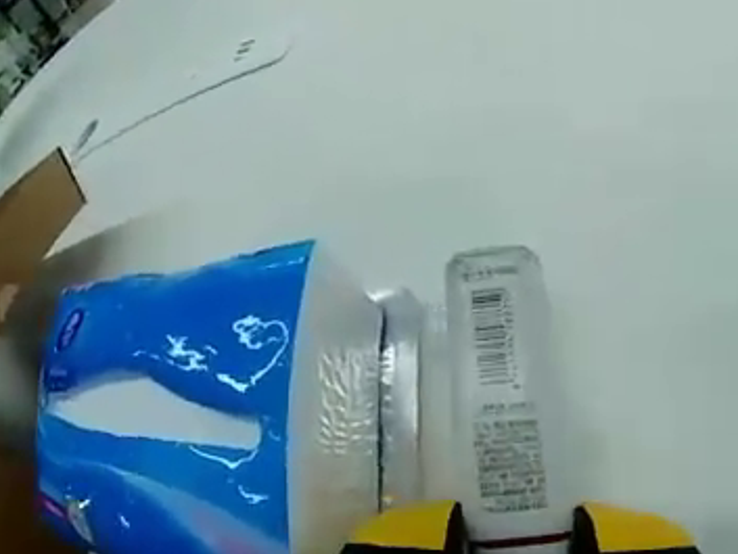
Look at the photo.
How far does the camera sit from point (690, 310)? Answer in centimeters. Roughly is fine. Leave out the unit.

11

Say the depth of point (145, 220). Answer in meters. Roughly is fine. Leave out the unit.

0.22

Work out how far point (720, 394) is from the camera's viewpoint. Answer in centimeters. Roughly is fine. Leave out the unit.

9

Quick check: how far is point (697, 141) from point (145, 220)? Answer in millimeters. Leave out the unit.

267

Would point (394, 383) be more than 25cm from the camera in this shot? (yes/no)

No.

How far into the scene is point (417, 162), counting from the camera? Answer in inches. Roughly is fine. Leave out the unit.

7

